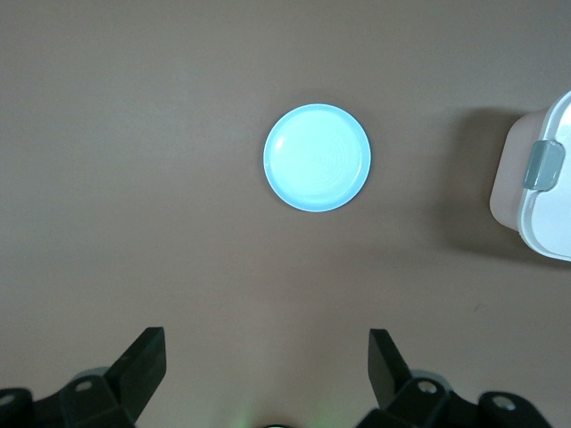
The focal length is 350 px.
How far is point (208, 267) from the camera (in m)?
0.66
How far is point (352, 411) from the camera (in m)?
0.70
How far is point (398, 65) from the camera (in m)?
0.59
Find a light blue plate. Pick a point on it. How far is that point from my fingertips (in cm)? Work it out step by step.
Where the fingertips would meet: pixel (266, 348), depth ≈ 16.4 cm
Light blue plate: pixel (316, 151), depth ≈ 60.7 cm
Ahead = object depth − fingertip depth = 60.7 − 16.4 = 44.3 cm
Right of the fingertips ≈ 5.9 cm
Down from the fingertips ≈ -17.9 cm
Straight-line distance = √(ahead² + right² + down²) = √(44.3² + 5.9² + (-17.9)²) = 48.1 cm
